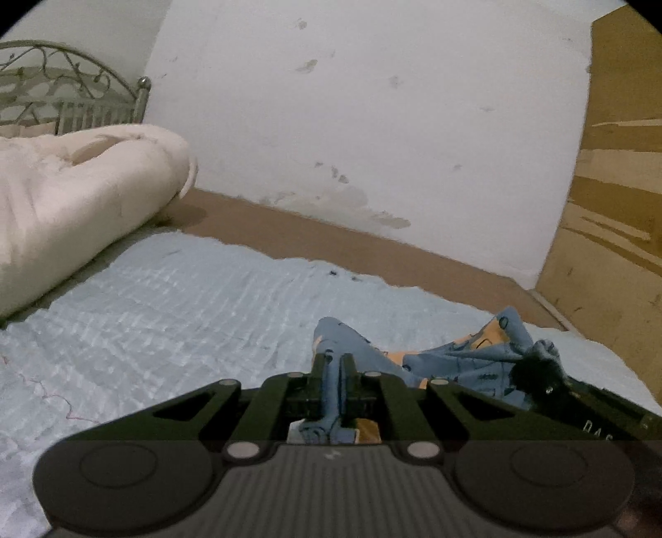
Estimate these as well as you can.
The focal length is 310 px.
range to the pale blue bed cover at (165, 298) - 0.376 m.
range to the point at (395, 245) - 1.264 m.
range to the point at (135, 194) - 0.474 m.
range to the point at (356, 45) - 1.060 m.
